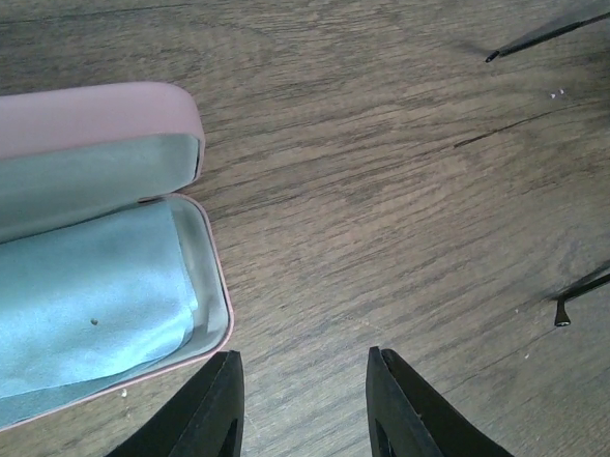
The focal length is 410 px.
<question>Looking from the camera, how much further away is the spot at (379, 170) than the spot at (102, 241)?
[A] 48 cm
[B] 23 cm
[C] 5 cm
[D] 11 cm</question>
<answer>[C]</answer>
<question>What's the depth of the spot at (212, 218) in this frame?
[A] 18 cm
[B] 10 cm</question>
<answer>[A]</answer>
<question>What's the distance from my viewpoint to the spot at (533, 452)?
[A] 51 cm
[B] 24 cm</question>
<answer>[B]</answer>
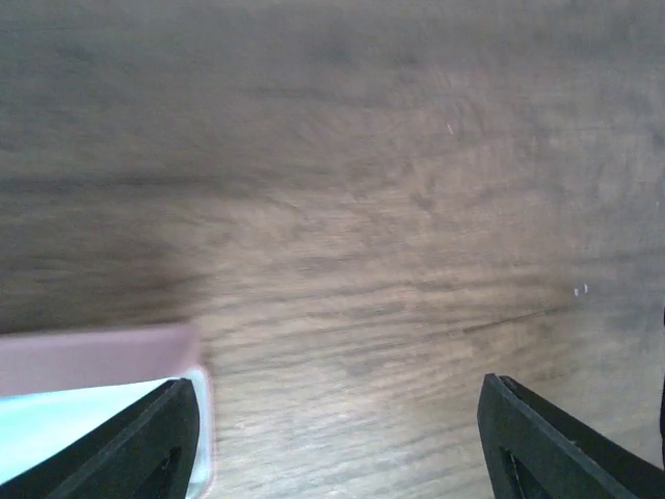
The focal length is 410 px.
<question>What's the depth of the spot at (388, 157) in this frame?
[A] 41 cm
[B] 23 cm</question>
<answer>[B]</answer>
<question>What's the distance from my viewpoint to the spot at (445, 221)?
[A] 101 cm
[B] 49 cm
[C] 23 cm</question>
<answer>[C]</answer>
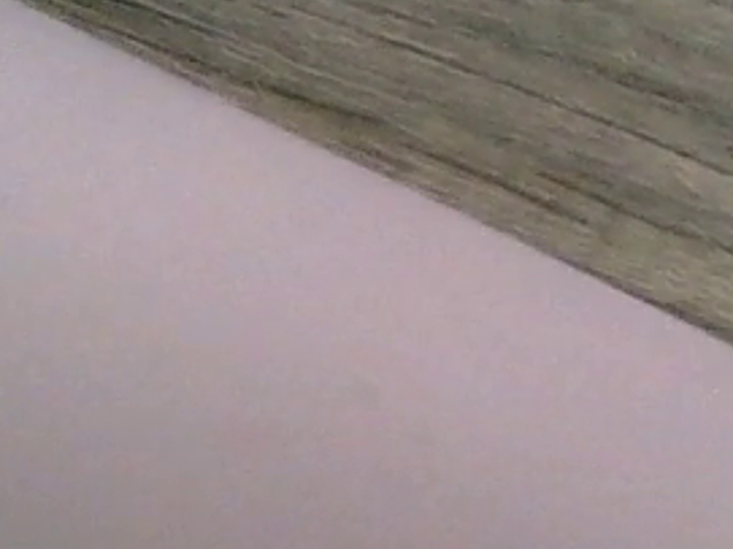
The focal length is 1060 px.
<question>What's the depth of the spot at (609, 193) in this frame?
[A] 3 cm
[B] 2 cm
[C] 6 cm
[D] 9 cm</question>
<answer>[D]</answer>
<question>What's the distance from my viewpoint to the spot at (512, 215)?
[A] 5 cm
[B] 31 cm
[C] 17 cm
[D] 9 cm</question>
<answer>[D]</answer>
